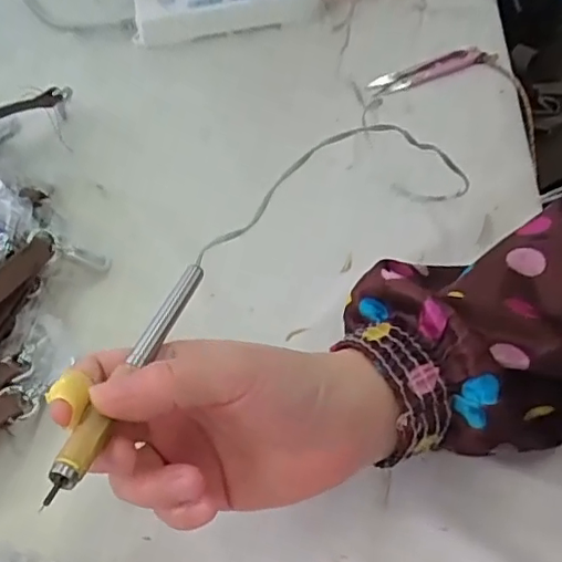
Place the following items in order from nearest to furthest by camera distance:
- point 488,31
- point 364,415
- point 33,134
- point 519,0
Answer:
point 364,415 < point 33,134 < point 488,31 < point 519,0

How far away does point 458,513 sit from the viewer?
300 millimetres

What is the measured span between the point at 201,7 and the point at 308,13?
104 mm

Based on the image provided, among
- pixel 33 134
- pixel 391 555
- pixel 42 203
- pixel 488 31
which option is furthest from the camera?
pixel 488 31

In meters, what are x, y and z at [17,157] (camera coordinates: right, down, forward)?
(-0.208, -0.097, 0.484)

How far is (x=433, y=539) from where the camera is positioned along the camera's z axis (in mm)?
289

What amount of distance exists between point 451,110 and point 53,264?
330mm

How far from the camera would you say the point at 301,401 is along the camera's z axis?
0.242 meters

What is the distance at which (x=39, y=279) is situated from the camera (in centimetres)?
39.7

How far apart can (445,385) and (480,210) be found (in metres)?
0.217

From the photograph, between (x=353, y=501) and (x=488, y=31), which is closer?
(x=353, y=501)

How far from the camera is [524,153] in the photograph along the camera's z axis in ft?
1.624

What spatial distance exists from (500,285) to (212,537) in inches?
7.26

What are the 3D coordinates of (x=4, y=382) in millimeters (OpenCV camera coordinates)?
(-153, 56, 330)

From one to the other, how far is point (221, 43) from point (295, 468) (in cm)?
51.1

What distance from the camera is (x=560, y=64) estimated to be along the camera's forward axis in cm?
88.4

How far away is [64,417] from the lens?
209mm

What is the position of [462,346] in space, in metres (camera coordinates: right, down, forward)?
(0.077, 0.029, 0.273)

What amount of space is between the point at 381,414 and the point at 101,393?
0.388ft

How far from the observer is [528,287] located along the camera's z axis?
12.04 inches

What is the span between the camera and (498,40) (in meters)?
0.568

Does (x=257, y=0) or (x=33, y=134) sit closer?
(x=33, y=134)

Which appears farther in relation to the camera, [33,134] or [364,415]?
[33,134]
